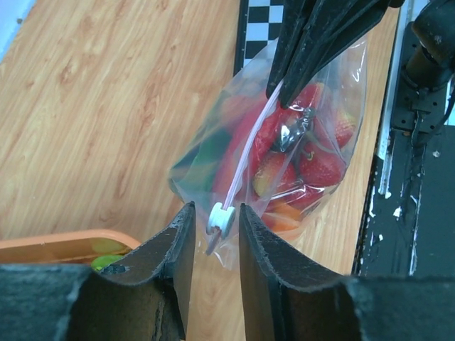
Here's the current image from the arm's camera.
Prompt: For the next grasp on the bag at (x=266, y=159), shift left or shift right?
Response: right

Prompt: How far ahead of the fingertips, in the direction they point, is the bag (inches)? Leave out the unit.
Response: 1.6

